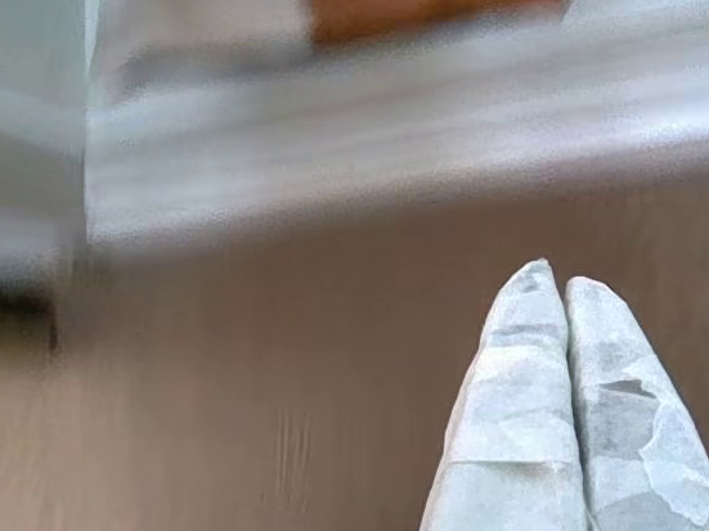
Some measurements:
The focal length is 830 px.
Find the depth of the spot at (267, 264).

Close to 93.7 cm.

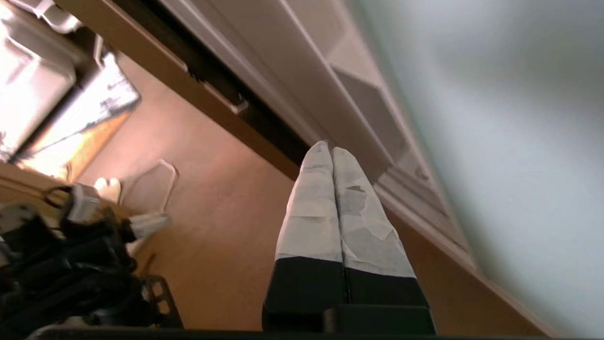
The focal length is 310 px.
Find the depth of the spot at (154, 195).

Close to 168.7 cm.

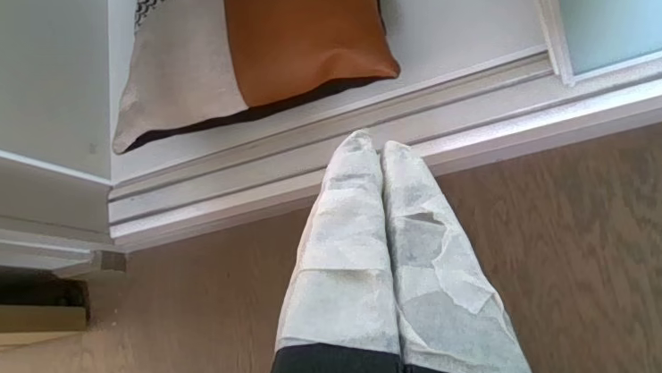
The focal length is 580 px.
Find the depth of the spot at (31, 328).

Close to 94.2 cm.

